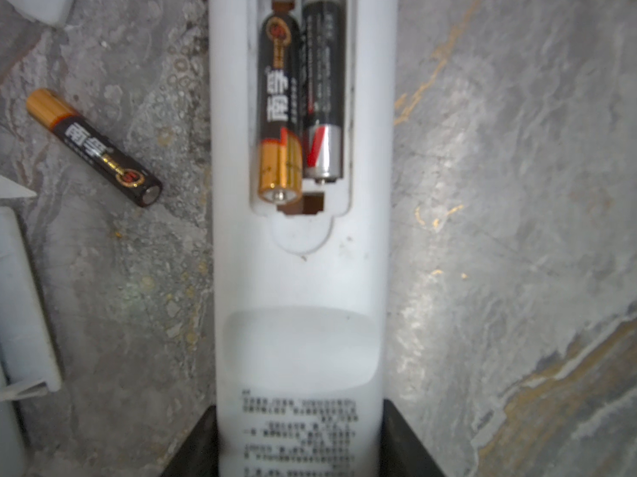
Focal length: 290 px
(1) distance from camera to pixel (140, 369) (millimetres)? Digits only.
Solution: 94
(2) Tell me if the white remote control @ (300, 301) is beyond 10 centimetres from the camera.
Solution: no
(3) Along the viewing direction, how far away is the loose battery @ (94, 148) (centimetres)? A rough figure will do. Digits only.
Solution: 8
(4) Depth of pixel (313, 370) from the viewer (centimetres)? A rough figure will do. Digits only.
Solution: 7
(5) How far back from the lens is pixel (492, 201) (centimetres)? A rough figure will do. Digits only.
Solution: 9
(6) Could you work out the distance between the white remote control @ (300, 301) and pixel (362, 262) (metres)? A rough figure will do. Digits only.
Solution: 0.02
